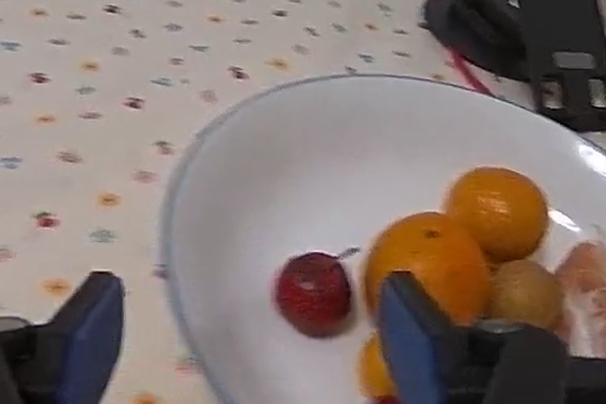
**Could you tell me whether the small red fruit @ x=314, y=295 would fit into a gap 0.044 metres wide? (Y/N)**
Y

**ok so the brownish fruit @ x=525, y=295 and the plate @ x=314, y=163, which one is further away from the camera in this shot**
The plate

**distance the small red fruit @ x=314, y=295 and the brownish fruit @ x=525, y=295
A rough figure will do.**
0.07 metres

